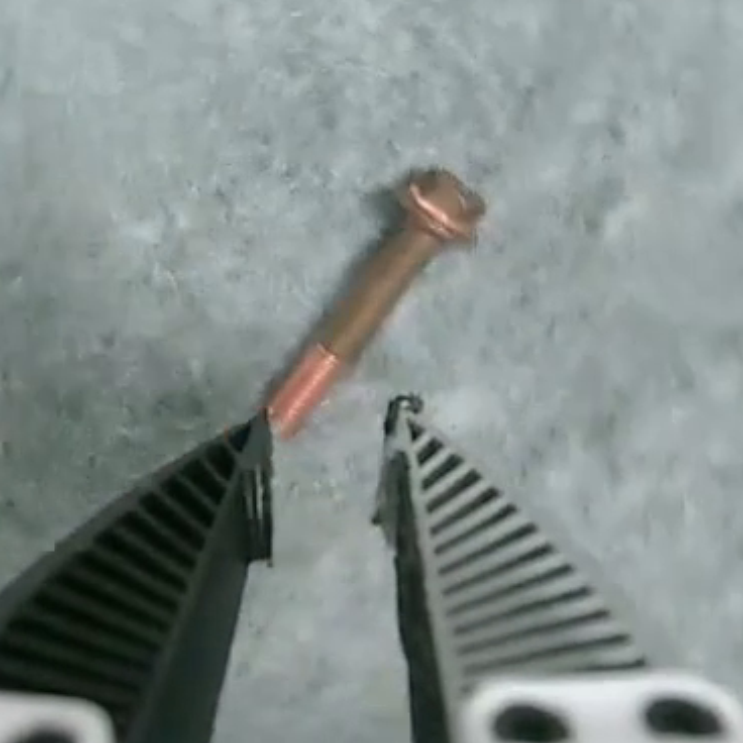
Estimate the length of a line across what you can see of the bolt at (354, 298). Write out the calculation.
Real size: about 7.0 cm
Endpoints: (262, 399), (463, 181)
Size in pixels = sqrt((463 - 262)^2 + (399 - 181)^2) = 297 px
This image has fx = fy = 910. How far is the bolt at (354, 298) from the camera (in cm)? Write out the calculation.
Depth = focal length * real size / size in pixels = 910 * 7.0 / 297 = 21.4 cm
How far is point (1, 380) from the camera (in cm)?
24.6
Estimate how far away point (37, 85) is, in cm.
23.5
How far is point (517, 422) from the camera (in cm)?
19.6
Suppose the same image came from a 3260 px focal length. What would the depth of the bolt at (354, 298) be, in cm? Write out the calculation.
Depth = focal length * real size / size in pixels = 3260 * 7.0 / 297 = 76.8 cm
